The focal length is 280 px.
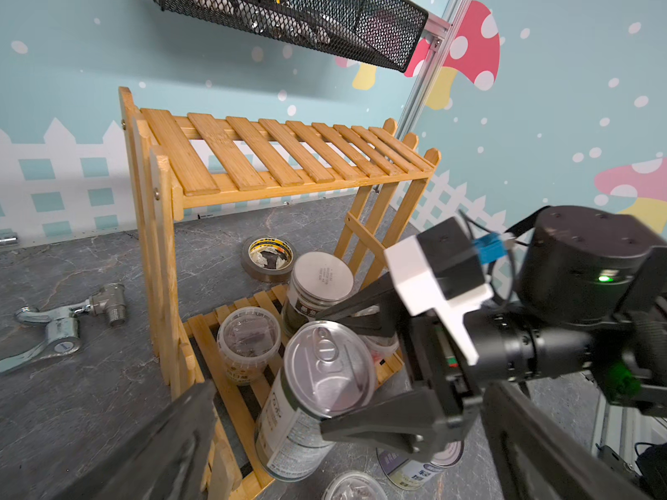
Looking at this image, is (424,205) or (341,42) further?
(424,205)

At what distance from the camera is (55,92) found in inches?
14.22

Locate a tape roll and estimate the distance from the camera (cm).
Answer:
(267,257), 52.8 cm

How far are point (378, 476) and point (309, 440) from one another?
0.612ft

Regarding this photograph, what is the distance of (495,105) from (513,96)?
0.040m

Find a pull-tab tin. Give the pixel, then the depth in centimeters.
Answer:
[325, 376], 20.3 centimeters

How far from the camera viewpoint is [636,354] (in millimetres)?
166

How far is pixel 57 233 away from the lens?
0.459m

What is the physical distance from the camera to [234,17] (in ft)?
0.934

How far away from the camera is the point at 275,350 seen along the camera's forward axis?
1.055 feet

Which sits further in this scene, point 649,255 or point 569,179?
point 569,179

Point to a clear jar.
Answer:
(248, 340)

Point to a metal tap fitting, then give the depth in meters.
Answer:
(58, 330), 0.325 meters

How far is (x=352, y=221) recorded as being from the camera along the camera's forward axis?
45.9 cm

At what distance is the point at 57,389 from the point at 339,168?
1.198ft

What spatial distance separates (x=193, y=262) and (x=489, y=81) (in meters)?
0.752

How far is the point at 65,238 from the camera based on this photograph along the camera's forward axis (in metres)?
0.470

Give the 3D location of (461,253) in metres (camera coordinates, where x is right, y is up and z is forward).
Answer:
(0.065, -0.001, 0.140)

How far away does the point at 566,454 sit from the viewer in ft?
0.206

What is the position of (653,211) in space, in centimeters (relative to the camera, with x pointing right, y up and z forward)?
(60.4, 6.7, 49.7)

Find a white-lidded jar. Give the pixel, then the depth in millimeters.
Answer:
(321, 282), 366 millimeters

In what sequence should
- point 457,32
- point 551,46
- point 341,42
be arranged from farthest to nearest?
point 457,32 > point 551,46 > point 341,42
